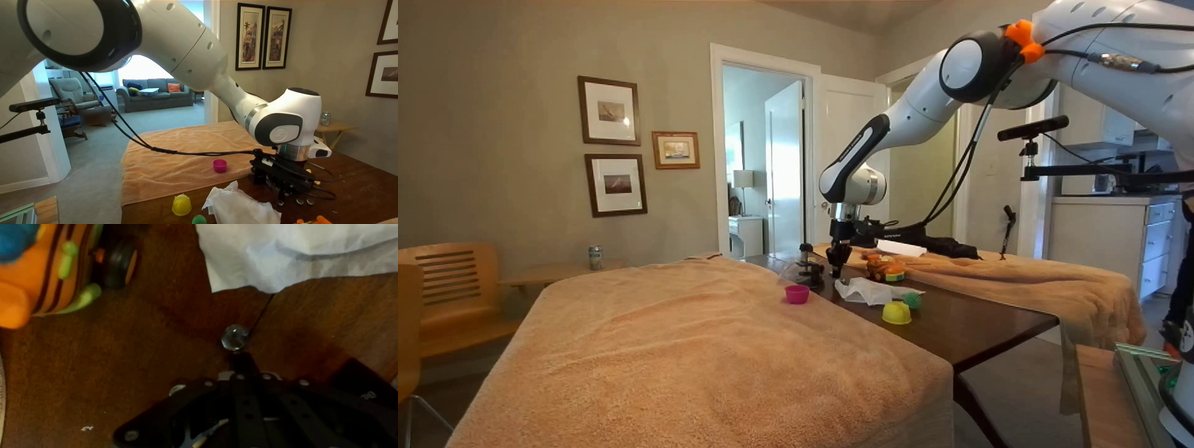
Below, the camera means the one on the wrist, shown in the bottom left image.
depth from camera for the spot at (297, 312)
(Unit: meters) About 0.166 meters from the camera.
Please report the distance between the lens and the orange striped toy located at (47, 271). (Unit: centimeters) I'd say 9.7 centimeters.
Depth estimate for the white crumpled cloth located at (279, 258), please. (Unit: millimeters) Around 136 millimeters.
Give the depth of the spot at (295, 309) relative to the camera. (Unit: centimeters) That's 16.6 centimeters.
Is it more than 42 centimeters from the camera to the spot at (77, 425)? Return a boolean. false
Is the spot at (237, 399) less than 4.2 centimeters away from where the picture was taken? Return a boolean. false
